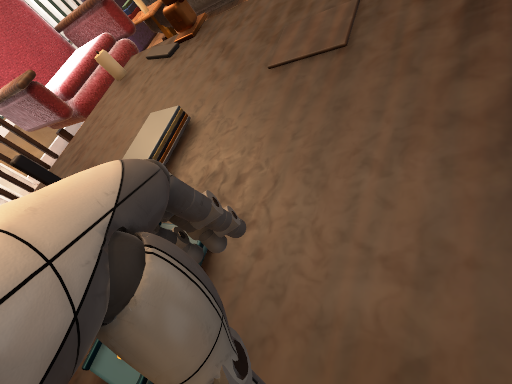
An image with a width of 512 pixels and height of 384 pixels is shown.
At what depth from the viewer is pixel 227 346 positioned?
9.9 cm

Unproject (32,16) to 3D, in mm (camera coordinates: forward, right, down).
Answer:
(2901, -2060, -1618)

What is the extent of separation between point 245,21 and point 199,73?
0.186m

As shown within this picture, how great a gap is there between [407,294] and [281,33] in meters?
0.589

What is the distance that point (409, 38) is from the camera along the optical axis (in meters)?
0.452

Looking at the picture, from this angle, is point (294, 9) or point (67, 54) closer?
point (294, 9)

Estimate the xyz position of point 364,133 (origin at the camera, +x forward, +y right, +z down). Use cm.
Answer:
(40.0, 13.8, -7.4)

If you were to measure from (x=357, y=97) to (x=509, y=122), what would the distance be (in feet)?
0.598

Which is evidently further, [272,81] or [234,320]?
[272,81]

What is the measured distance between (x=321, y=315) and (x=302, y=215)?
0.392 ft

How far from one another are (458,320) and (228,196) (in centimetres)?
31.8

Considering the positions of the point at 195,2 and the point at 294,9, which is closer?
the point at 294,9

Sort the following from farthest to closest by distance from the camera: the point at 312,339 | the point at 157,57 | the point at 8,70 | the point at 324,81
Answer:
1. the point at 8,70
2. the point at 157,57
3. the point at 324,81
4. the point at 312,339

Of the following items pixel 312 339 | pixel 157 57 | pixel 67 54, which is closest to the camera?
pixel 312 339

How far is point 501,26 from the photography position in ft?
1.238

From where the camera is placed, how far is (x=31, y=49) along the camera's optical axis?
113.86 inches

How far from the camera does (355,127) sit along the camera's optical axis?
41.4 cm

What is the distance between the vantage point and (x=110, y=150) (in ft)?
2.719

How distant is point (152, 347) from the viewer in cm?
8.2

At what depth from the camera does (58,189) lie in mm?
82

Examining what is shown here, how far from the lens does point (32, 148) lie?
3653 mm

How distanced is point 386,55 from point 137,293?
492mm

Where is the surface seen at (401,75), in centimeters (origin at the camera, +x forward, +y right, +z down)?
(42.1, 19.5, -15.6)
